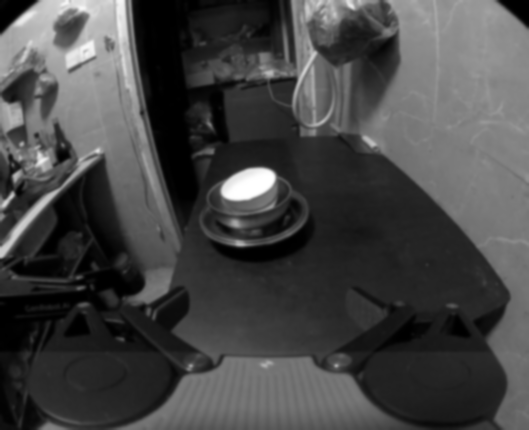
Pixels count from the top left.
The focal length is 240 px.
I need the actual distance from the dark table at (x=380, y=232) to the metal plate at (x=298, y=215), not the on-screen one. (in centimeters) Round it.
13
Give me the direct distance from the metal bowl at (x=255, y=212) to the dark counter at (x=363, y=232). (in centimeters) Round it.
17
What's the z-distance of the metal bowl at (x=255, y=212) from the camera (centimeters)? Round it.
34
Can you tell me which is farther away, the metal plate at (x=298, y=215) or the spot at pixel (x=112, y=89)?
spot at pixel (x=112, y=89)
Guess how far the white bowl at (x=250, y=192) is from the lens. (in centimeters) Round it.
34
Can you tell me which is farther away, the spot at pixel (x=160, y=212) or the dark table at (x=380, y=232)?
spot at pixel (x=160, y=212)
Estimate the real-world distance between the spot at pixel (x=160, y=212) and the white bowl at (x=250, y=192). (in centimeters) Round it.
98
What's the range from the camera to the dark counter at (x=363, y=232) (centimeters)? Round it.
36
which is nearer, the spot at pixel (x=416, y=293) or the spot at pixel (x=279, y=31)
spot at pixel (x=416, y=293)
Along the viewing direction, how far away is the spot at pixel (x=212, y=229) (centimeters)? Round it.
35
